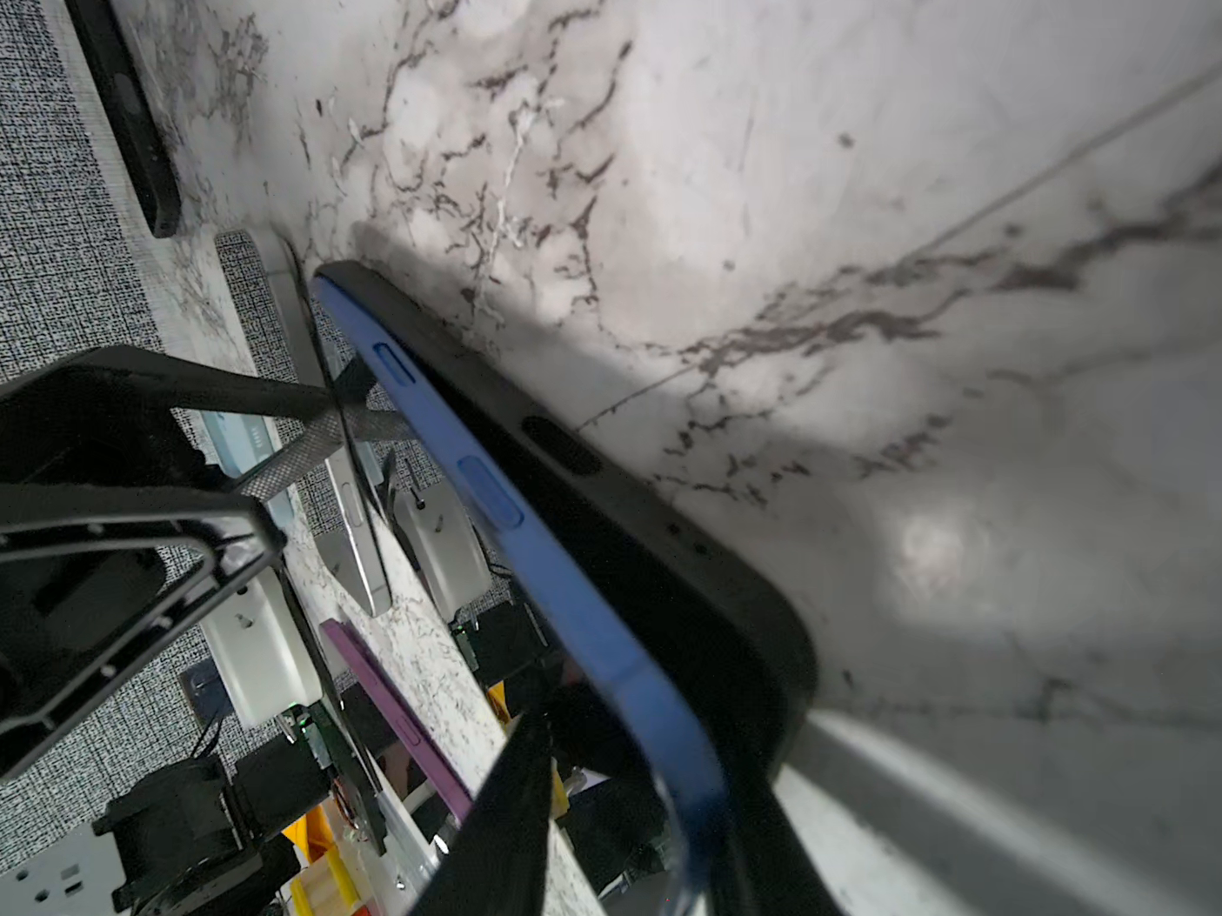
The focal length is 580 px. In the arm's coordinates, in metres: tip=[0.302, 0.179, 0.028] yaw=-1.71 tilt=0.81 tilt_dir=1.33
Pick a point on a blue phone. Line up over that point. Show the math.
Blue phone: pixel (630, 681)
Going straight down, the gripper lands at: (691, 679)
Error right in the image ~ 0.010 m (as if seen from straight overhead; perspective puts the point's pixel left of the landing spot)
Error up in the image ~ 0.028 m
Image right, in the arm's axes = (cos(yaw), sin(yaw)) = (cos(-1.71), sin(-1.71)) = (-0.139, -0.990)
Image up, in the arm's axes = (-sin(yaw), cos(yaw)) = (0.990, -0.139)
Move = error right * image right + error up * image up = 0.010 * (-0.139, -0.990) + 0.028 * (0.990, -0.139) = (0.026, -0.014) m
Goal = tip + move = (0.302, 0.179) + (0.026, -0.014) = (0.328, 0.165) m
Length of the move = sqrt(0.026**2 + (-0.014)**2) = 0.030 m
Lined up before the move (within 0.02 m)? 0.030 >= 0.02, so no
